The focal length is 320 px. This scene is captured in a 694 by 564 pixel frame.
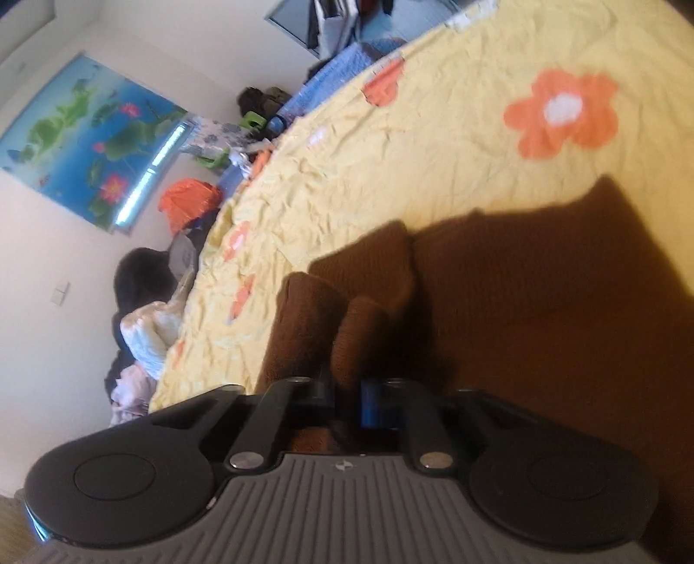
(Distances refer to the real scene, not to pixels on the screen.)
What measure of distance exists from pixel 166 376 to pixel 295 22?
99.07 inches

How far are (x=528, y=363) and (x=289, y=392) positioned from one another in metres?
0.10

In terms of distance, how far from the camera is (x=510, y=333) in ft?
0.42

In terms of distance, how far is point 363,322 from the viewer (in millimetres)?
136

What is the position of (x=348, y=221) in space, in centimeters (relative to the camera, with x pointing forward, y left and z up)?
(32.2, -0.5, 7.1)

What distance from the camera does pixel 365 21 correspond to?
51.11 inches

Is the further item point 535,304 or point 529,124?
point 529,124

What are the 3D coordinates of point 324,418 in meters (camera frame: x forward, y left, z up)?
(0.092, 0.006, -0.038)

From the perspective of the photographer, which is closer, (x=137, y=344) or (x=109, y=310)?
(x=137, y=344)

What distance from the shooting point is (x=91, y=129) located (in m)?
1.70

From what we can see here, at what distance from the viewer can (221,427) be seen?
2.79 inches

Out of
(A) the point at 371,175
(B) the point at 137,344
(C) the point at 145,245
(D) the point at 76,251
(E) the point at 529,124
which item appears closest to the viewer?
(E) the point at 529,124

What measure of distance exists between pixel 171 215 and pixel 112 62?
80.78 inches

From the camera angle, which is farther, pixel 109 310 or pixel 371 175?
pixel 109 310

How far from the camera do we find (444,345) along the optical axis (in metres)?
0.15

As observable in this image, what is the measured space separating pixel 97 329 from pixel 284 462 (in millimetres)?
2353

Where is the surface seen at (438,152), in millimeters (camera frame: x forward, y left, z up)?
(256, -83, 121)

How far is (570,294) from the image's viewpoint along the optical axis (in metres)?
0.11

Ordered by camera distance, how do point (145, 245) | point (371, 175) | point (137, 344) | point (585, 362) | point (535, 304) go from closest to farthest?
1. point (585, 362)
2. point (535, 304)
3. point (371, 175)
4. point (137, 344)
5. point (145, 245)

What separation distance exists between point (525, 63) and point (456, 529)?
0.33m

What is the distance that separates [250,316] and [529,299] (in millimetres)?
349

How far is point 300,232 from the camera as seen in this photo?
1.303 ft

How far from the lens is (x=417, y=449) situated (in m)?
0.06
